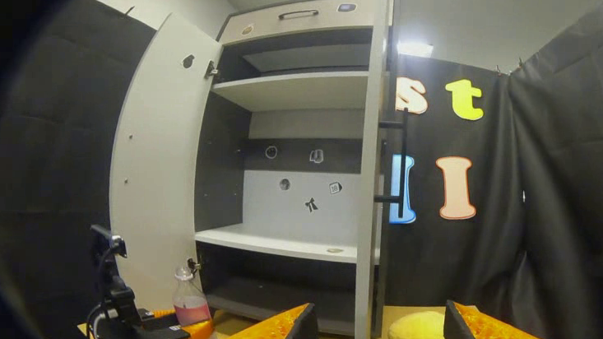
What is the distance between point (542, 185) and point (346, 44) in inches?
38.78

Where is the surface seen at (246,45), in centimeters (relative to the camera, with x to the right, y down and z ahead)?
(-20.8, -45.1, 76.4)

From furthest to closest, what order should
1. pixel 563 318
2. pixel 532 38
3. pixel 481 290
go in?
1. pixel 532 38
2. pixel 481 290
3. pixel 563 318

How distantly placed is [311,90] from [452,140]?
2.306 ft

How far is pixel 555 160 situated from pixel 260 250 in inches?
44.07

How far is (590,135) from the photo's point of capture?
46.5cm

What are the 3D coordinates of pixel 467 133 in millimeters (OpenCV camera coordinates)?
(742, -207, 1018)

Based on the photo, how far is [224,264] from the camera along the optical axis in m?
0.801

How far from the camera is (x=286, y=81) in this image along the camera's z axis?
708mm

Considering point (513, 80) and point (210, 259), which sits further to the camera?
point (513, 80)

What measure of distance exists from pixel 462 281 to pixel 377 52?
111.5 cm

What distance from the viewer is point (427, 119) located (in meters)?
1.071

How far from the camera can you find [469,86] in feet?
3.512

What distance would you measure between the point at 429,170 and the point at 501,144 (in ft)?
1.297

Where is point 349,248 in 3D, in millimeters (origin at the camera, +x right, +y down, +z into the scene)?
(126, 248, 692)

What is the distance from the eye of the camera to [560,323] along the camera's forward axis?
431 mm

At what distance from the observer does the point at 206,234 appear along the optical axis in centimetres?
71.0

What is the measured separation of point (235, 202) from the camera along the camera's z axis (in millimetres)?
922

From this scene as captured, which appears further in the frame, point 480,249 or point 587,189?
point 480,249

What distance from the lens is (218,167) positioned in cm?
83.2

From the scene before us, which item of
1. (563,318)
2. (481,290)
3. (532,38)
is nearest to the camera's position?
(563,318)

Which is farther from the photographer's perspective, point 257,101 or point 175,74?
point 257,101

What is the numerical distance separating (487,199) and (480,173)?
0.141 meters
